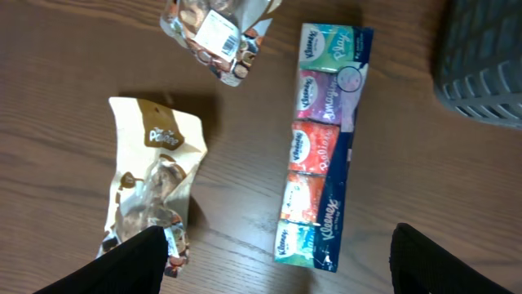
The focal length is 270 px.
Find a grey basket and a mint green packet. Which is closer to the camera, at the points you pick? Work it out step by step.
Grey basket: pixel (477, 77), depth ≈ 21.5 cm
Mint green packet: pixel (336, 45), depth ≈ 27.6 cm
Depths: 21.5 < 27.6
Closer to the camera: grey basket
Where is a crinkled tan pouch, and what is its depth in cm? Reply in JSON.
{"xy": [161, 148], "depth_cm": 33.9}
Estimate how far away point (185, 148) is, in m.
0.323
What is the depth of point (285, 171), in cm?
34.7
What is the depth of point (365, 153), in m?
0.334
